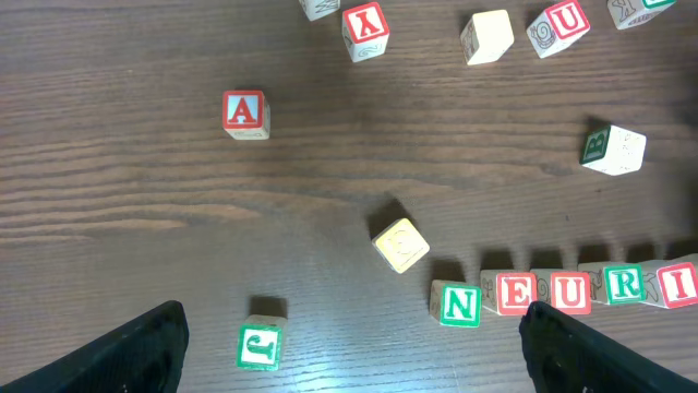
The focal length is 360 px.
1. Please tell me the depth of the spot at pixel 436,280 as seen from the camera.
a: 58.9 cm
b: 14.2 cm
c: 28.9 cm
c
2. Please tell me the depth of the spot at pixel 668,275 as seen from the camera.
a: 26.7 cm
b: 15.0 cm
a
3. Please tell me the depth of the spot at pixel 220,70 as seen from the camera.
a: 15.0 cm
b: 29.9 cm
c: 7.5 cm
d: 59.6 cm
b
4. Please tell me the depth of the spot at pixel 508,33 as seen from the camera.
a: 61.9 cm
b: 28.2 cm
b
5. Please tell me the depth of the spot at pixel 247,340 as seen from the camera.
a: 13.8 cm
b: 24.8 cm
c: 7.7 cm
b
